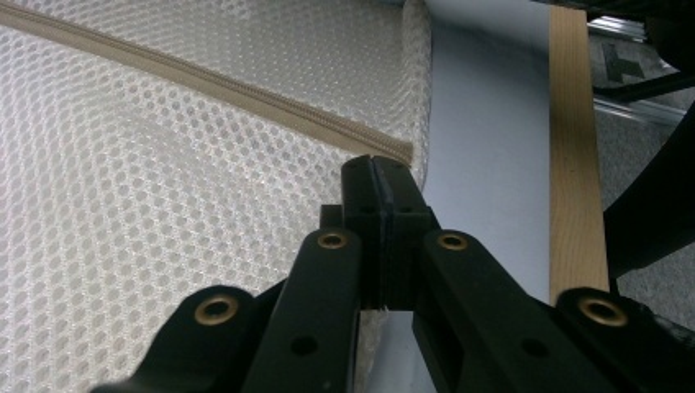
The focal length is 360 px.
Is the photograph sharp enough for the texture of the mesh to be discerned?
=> Yes, the mesh's holes are clearly discernible.
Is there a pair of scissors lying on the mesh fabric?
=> No, there is not.
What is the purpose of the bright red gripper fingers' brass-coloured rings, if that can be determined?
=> The gripper fingers are black, not red; the rings' purpose is unclear.
Along the viewing direction, how far away is pixel [325, 90], in mm? Number only.
=> 129
Checking: how far is pixel [156, 140] from my camera right now, in mm? Number only.
=> 111
